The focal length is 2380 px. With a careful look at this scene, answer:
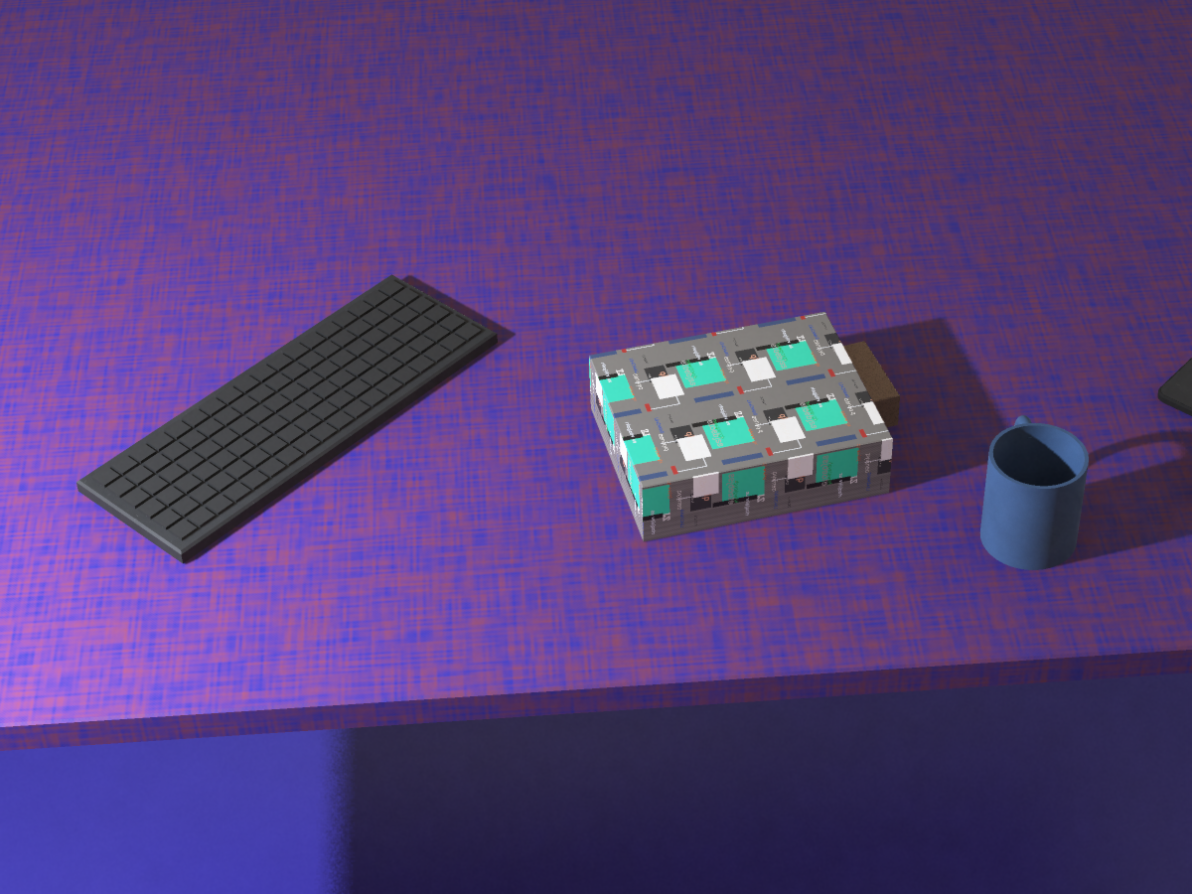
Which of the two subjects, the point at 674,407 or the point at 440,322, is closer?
the point at 674,407

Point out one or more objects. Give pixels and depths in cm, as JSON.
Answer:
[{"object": "keyboard", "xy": [285, 417], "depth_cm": 197.6}, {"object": "box", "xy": [738, 425], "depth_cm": 188.7}]

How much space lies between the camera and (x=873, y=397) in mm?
1948

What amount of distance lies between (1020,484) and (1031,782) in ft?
3.091

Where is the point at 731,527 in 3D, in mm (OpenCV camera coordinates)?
(107, 64, 1885)

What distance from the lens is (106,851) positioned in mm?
2612

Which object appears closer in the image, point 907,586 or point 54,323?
point 907,586

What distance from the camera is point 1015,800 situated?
263.1 centimetres

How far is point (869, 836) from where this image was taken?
8.524 ft

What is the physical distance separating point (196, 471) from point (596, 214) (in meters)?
0.486

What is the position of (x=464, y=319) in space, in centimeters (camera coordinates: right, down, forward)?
(-11.4, -11.1, 207.0)

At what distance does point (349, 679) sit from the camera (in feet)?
5.823

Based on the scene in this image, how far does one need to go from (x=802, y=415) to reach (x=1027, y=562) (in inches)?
8.34

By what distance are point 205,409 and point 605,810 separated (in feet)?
2.795

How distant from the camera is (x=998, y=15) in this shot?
8.004ft

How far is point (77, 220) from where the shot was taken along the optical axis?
7.280ft

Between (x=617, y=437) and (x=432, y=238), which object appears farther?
(x=432, y=238)

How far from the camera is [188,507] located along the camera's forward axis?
1.896 meters
